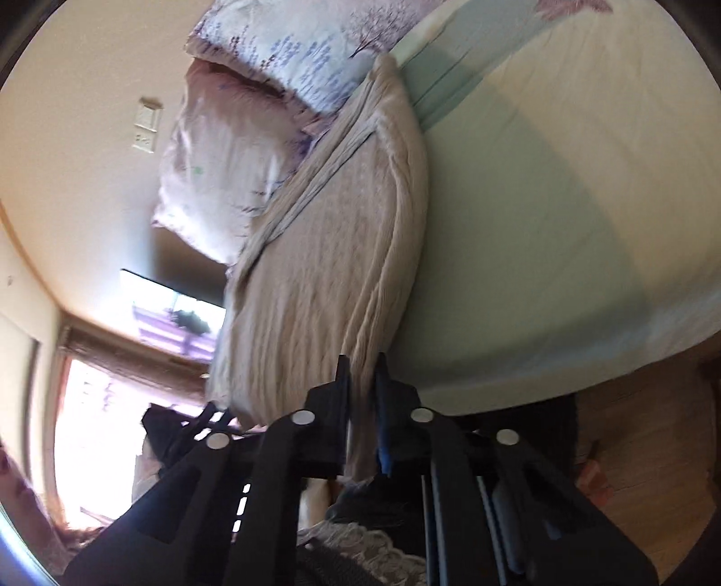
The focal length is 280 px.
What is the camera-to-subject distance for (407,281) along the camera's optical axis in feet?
0.455

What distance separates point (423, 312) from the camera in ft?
0.449

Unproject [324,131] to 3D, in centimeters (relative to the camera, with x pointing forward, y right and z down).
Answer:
(46.9, -7.0, -31.7)

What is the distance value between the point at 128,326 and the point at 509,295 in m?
3.727

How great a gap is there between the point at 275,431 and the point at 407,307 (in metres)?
0.097

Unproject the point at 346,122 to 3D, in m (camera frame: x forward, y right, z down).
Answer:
(0.322, -0.019, -0.232)

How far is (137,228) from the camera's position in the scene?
824 millimetres

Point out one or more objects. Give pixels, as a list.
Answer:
- window [112, 397]

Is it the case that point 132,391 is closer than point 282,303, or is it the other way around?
point 282,303

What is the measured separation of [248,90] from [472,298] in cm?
59.1

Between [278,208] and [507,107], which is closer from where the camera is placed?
[507,107]

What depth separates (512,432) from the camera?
66 millimetres

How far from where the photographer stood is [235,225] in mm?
654

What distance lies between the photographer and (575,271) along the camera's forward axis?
74 millimetres

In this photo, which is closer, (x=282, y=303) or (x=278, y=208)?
(x=282, y=303)

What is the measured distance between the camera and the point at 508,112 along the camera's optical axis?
4.37 inches

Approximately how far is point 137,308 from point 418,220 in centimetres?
315.5

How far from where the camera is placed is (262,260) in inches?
17.43
